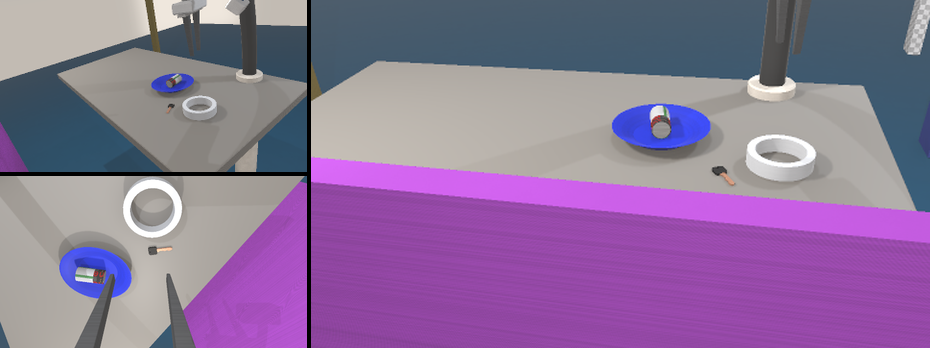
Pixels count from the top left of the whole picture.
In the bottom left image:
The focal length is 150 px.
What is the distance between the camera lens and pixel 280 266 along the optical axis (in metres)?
0.603

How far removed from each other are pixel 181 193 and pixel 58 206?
221 mm

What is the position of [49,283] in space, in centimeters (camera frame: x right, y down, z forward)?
(-27.4, 5.8, 39.8)

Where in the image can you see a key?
[156, 250]

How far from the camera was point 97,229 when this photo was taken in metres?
0.304

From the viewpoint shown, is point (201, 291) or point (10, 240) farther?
point (201, 291)

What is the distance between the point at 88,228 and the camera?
0.991 ft

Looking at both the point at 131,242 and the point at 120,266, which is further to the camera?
the point at 120,266

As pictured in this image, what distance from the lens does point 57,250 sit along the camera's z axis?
333 millimetres

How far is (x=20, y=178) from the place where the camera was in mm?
242

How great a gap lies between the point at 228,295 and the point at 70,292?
2.365 feet

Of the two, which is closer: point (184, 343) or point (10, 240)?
point (184, 343)

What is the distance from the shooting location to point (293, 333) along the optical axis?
0.508 metres

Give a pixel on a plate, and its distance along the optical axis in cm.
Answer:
(95, 262), 35.1 cm

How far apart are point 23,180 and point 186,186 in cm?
27.2

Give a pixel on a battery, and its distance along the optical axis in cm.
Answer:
[90,275], 33.8 cm

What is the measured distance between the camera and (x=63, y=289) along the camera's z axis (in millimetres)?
413

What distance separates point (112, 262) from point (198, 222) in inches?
8.02

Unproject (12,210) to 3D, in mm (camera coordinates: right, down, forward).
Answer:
(-262, -97, 274)

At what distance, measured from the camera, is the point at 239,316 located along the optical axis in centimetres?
70.3
